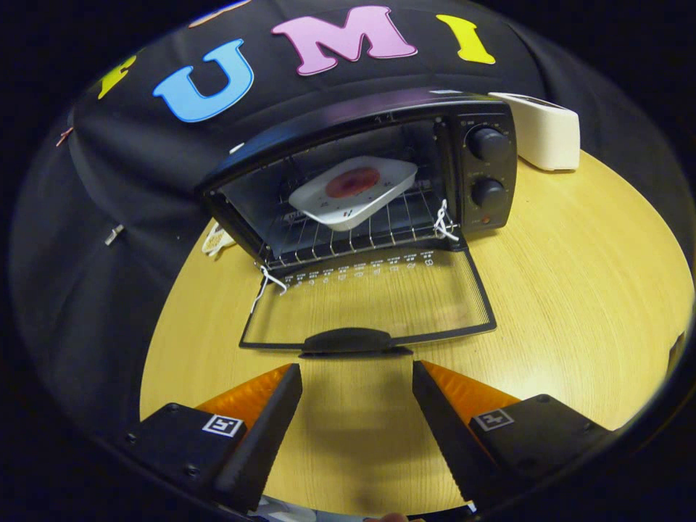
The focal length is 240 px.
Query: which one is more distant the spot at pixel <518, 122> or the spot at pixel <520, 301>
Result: spot at pixel <518, 122>
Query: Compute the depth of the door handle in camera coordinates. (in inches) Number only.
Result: 8.0
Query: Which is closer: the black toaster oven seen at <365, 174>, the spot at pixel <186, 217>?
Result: black toaster oven seen at <365, 174>
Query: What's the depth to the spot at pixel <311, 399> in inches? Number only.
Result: 8.2
